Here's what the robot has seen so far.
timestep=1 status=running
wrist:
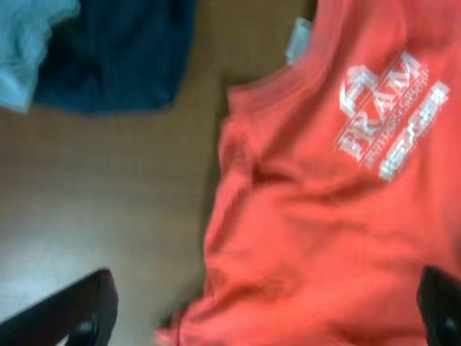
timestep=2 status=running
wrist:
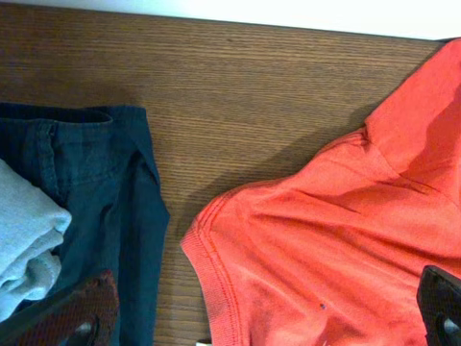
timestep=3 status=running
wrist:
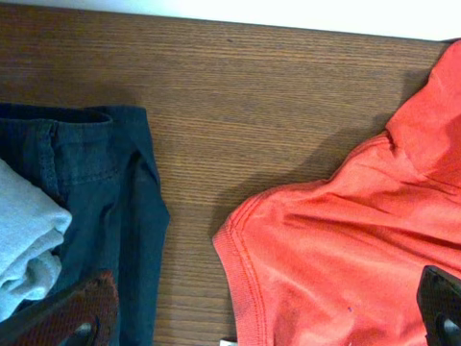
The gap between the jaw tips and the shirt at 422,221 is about 0.189 metres.
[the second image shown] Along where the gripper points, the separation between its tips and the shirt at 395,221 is 0.128 metres.
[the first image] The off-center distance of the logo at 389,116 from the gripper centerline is 0.111 metres to the right.
